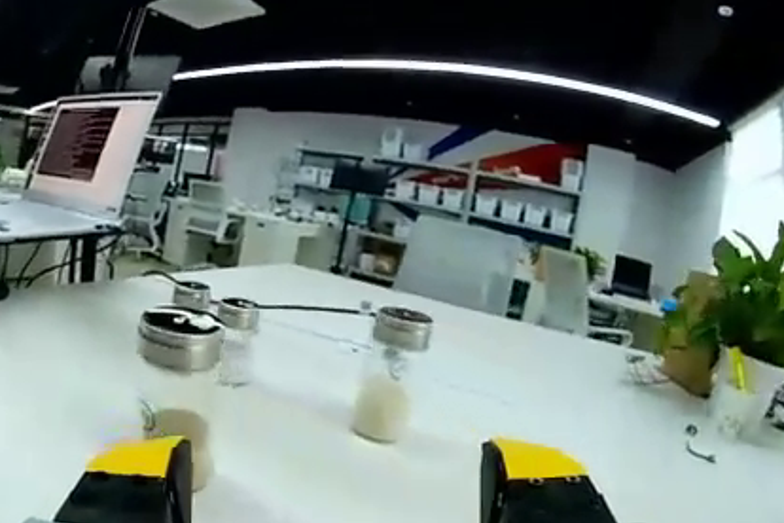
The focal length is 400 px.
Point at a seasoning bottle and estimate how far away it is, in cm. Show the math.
Pixel: (400, 330)
Opposite edges: (364, 368), (414, 380)
Size in the image = √((414 - 364)² + (380 - 368)²) = 51 px
Real size ≈ 4.7 cm
Depth = focal length × real size / size in the image = 400 × 4.7 / 51 = 36.9 cm
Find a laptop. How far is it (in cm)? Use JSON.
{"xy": [74, 190], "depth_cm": 63.6}
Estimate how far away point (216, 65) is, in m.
4.168
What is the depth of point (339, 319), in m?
0.776
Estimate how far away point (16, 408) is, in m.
0.246
